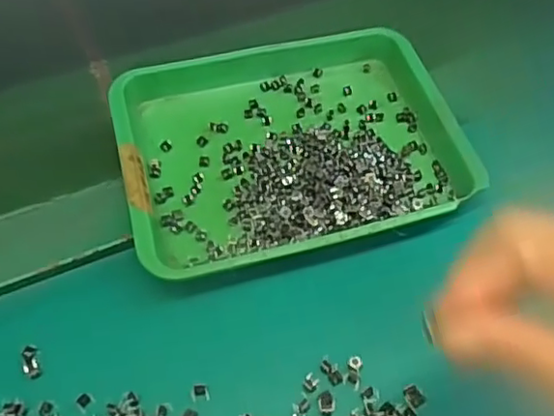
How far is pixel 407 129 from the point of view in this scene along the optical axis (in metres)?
0.42

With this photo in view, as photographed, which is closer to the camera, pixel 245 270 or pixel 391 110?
pixel 245 270

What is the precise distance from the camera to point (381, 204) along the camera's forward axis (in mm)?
375

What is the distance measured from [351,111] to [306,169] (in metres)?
0.07

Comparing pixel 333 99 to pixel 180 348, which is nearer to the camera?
pixel 180 348

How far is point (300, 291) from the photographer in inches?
13.28

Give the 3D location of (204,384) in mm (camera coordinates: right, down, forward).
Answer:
(-37, 91, 314)

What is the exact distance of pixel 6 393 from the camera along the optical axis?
12.52 inches

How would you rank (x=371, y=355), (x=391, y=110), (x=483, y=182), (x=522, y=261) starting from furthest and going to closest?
(x=391, y=110) > (x=483, y=182) > (x=371, y=355) > (x=522, y=261)

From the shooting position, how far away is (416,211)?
1.181ft

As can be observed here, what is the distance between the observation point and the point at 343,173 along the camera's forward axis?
38.6 cm

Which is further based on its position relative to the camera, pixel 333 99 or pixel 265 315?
pixel 333 99

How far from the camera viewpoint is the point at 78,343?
332mm

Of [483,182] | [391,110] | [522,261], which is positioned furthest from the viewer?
[391,110]

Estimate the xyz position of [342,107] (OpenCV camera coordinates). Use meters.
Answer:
(0.047, -0.071, 0.428)

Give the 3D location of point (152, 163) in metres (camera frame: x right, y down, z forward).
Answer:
(-0.081, -0.029, 0.401)

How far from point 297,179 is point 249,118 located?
0.06 m

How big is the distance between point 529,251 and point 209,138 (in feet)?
0.85

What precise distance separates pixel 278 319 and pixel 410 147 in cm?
15.6

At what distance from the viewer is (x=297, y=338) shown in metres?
0.33

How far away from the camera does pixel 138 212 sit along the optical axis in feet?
1.17

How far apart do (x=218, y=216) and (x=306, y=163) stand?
0.07 metres
